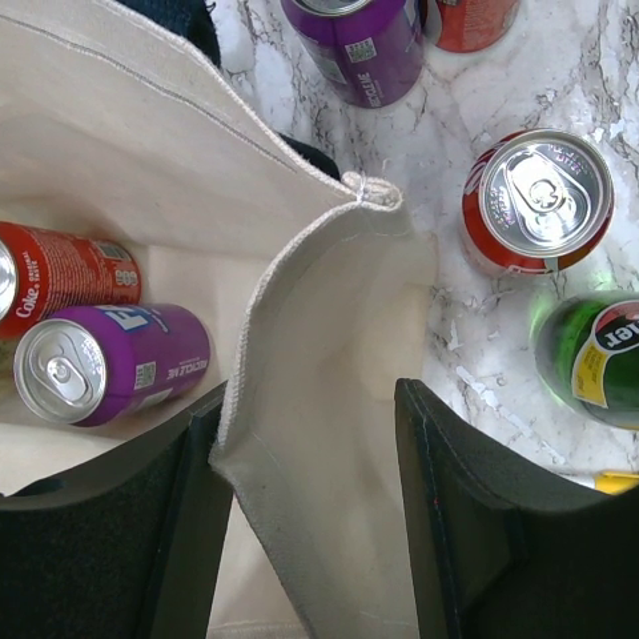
Prompt: How much left-right adjustment before the fingers are lined up with the cola can at <28, 276>?
Response: 157mm to the left

Prompt: Distance from the jaw tips to the cola can at <28, 276> along the approach axis?
Response: 114mm

